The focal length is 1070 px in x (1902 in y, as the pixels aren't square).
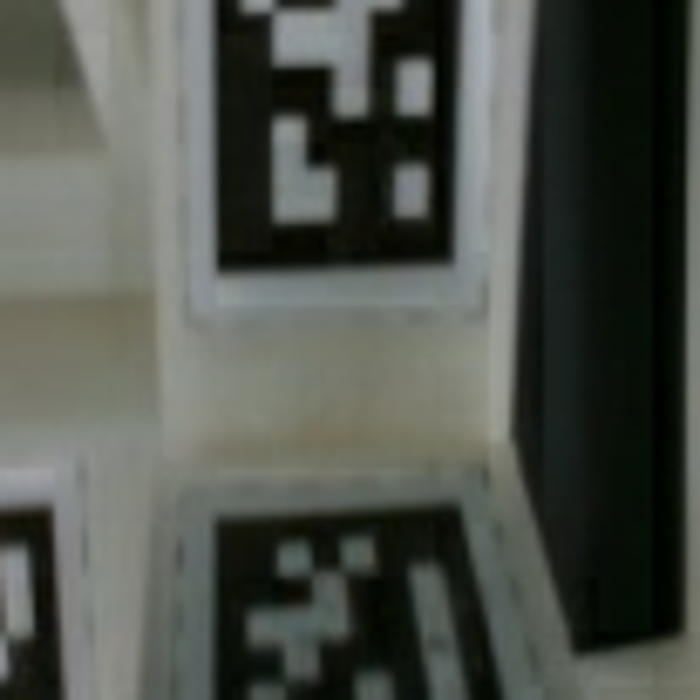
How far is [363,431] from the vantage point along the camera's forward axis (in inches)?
3.80

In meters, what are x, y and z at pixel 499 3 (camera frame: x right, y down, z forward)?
(0.012, -0.016, 0.088)

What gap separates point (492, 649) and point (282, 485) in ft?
0.080

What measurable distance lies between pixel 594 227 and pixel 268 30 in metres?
0.122

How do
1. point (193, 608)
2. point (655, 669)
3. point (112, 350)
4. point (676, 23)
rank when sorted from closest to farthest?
1. point (193, 608)
2. point (112, 350)
3. point (676, 23)
4. point (655, 669)

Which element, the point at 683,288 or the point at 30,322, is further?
the point at 683,288

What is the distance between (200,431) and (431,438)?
21mm

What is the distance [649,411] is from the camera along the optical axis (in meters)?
0.208

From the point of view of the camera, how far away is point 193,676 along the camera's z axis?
0.235 ft

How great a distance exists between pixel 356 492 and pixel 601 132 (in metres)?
0.113

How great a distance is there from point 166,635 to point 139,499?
25 millimetres

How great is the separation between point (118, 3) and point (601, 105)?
11.7 cm

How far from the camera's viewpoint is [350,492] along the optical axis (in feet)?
0.306

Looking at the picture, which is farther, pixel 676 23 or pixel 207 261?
pixel 676 23

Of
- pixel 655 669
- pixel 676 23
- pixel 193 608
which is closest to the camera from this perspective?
pixel 193 608

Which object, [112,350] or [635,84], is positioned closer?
[112,350]

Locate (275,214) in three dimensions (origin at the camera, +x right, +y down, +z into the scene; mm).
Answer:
(-6, -7, 91)

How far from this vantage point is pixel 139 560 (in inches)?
3.91

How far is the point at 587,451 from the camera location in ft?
0.687

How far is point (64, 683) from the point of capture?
0.335 feet

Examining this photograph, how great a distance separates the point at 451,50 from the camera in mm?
89

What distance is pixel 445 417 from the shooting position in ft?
0.318

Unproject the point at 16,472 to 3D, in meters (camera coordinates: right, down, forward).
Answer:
(-0.030, 0.006, 0.096)
